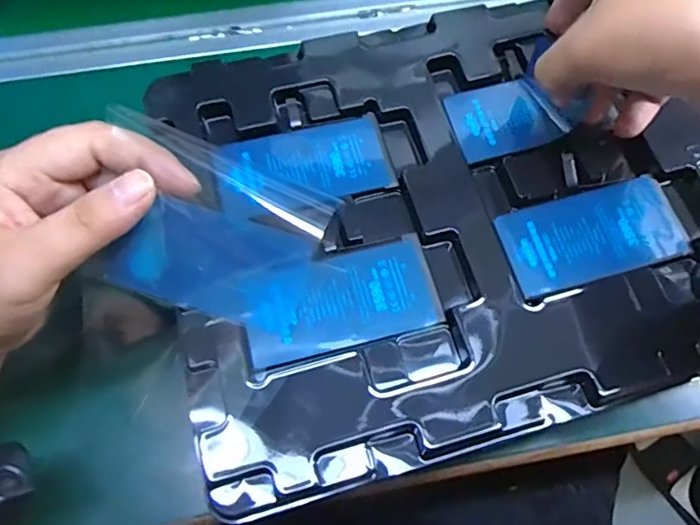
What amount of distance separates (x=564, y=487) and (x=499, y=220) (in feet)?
0.91

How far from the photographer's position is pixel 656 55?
0.573ft

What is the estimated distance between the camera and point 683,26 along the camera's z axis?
16.7 cm

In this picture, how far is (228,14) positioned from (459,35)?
20.3 centimetres

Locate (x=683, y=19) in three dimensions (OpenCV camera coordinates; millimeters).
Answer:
(107, -78, 167)

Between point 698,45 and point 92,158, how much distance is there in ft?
0.73

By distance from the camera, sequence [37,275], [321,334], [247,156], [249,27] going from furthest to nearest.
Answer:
[249,27]
[247,156]
[321,334]
[37,275]

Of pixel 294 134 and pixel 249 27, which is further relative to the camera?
pixel 249 27

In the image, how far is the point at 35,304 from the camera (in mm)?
215

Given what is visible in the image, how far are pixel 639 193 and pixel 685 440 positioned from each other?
849 mm

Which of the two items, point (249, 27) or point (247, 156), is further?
point (249, 27)

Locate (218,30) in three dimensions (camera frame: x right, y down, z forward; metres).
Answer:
(-0.098, -0.174, 0.407)

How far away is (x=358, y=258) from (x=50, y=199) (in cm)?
13.0

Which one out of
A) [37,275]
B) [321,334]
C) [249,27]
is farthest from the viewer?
[249,27]

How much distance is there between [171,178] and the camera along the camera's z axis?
227mm

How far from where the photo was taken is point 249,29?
0.41 meters

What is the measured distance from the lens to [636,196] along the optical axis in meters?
0.26

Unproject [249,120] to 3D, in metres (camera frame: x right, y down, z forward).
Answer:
(-0.051, -0.073, 0.278)

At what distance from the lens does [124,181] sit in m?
0.21

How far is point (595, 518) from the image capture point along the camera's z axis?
0.42 m

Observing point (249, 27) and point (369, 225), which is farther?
point (249, 27)

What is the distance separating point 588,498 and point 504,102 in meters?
0.33

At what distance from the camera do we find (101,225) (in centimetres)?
21.0
